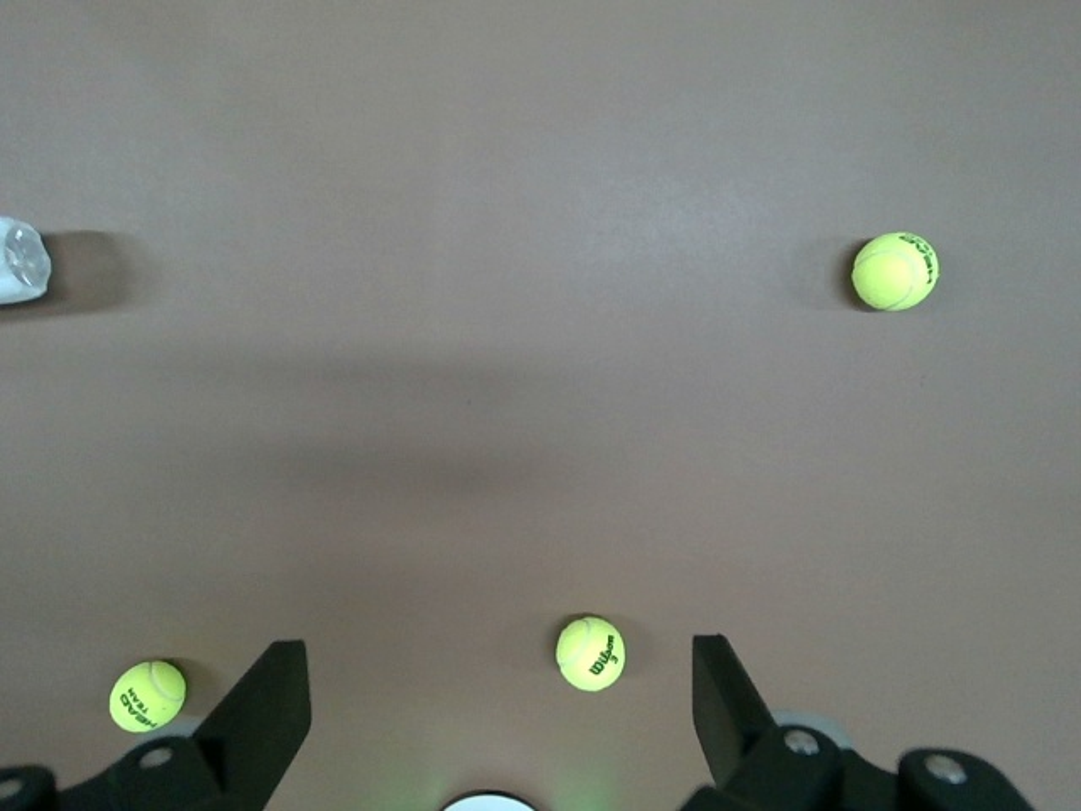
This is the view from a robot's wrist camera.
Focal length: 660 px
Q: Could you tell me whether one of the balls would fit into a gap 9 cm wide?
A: Yes
